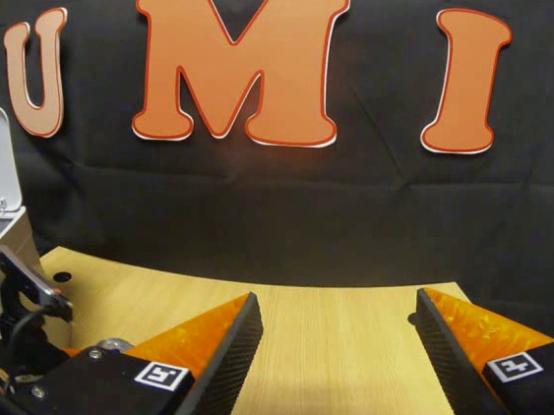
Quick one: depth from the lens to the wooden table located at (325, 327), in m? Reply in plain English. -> It's 0.589 m away.
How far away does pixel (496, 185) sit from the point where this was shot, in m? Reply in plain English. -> Close to 0.532 m.
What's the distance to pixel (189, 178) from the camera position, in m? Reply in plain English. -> 0.579 m from the camera.
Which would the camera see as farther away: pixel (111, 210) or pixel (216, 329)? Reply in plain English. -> Pixel (111, 210) is further away.
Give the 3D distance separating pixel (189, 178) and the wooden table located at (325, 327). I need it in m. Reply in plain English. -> They're about 0.423 m apart.
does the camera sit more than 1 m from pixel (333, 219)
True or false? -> false
